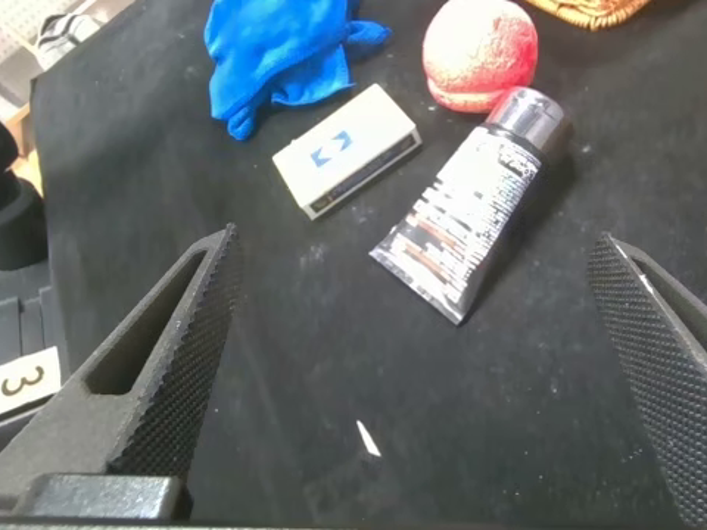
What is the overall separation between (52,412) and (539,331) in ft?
0.719

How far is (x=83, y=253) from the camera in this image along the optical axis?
44.6 cm

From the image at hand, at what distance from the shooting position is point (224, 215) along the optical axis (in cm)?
38.9

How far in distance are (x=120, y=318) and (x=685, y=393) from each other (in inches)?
15.33

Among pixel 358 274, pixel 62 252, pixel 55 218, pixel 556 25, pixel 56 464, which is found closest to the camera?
pixel 56 464

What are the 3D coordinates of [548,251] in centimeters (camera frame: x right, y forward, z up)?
(10.9, 26.0, 0.8)

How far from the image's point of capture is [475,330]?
25.8 centimetres

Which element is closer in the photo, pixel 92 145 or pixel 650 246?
pixel 650 246

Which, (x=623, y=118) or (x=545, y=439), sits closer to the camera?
(x=545, y=439)

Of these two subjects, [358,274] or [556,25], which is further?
[556,25]

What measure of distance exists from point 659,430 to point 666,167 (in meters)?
0.215

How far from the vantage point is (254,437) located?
28.5 cm

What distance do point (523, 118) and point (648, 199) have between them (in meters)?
0.080

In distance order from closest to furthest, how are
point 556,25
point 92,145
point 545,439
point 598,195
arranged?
point 545,439
point 598,195
point 556,25
point 92,145

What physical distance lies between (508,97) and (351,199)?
12.6 centimetres

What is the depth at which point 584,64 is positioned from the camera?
0.307m

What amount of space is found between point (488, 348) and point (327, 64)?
0.893 ft

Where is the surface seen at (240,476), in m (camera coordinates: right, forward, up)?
(-0.065, 0.277, -0.122)

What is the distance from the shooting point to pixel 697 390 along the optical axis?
0.258ft

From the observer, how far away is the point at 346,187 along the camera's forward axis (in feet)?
1.104

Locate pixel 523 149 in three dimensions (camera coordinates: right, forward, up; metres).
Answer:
(0.091, 0.252, 0.062)

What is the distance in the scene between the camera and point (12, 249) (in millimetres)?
510

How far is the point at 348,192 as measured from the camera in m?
0.339
